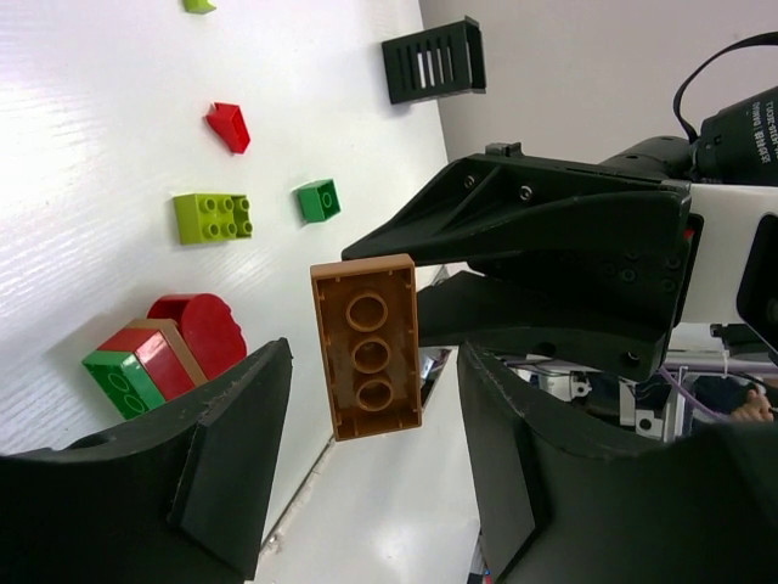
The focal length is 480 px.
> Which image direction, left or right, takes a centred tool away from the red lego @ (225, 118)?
right
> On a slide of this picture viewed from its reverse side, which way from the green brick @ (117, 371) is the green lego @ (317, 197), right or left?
left
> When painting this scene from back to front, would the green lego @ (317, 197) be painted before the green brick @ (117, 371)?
yes
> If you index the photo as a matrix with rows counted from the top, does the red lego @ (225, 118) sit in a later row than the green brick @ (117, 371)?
no
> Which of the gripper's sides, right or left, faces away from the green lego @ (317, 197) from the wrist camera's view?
right
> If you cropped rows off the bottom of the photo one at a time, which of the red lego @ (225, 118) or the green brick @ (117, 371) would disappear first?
the green brick
